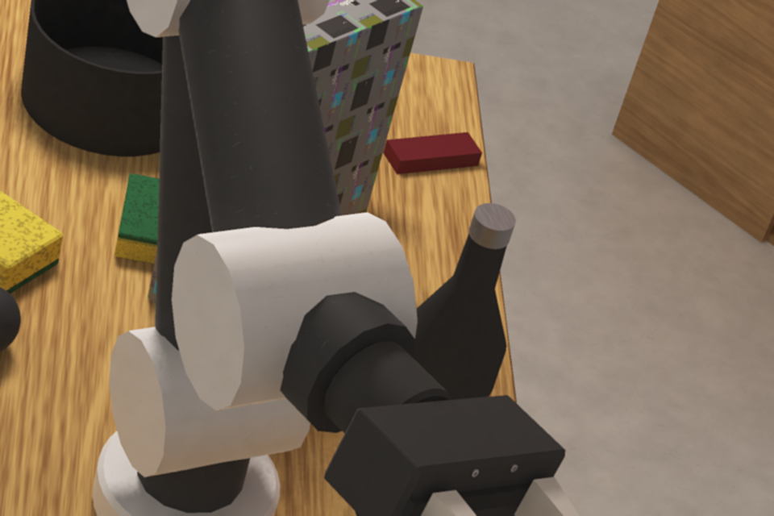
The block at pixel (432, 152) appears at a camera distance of 2.13 m.
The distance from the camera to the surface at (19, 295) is 1.88 m.
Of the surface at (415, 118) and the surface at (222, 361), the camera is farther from the surface at (415, 118).
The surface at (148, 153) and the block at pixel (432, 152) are 0.27 m apart.
